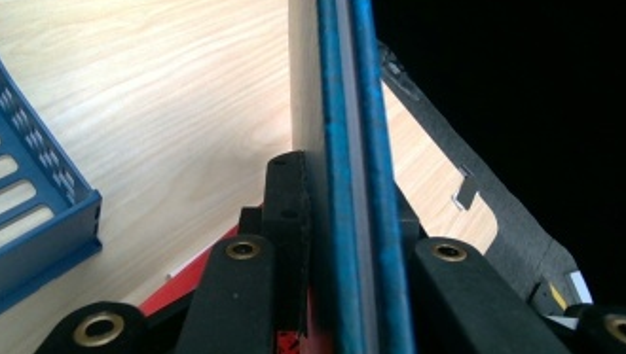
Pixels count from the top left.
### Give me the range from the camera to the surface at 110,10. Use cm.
Approximately 38.4 cm

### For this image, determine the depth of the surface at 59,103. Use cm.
Approximately 32.7 cm

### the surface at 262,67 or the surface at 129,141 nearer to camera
The surface at 129,141

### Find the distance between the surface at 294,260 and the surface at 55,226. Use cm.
Approximately 19.0 cm

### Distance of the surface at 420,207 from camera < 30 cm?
Nope

